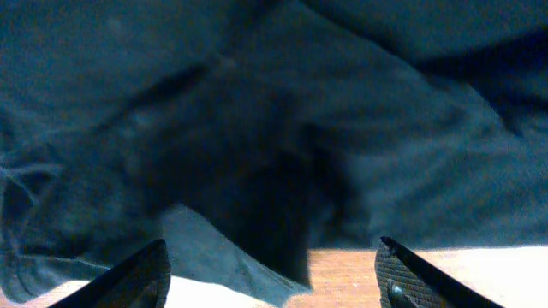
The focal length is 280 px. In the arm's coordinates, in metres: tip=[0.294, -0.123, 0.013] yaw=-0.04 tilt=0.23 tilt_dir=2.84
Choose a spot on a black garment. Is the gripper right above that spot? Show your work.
Black garment: pixel (309, 118)
Going straight down, the gripper lands at: (282, 222)
Error right in the image ≈ 0.008 m
Error up in the image ≈ 0.043 m
Image right, in the arm's axes = (cos(yaw), sin(yaw)) = (cos(-0.04), sin(-0.04)) = (0.999, -0.040)
Image up, in the arm's axes = (-sin(yaw), cos(yaw)) = (0.040, 0.999)
Move = error right · image right + error up · image up = 0.008 · (0.999, -0.040) + 0.043 · (0.040, 0.999) = (0.010, 0.043) m
Goal = tip + move = (0.294, -0.123) + (0.010, 0.043) = (0.304, -0.080) m
Distance to move = √(0.010² + 0.043²) = 0.044 m
Lined up (within 0.02 m)? 0.044 ≥ 0.02, so no
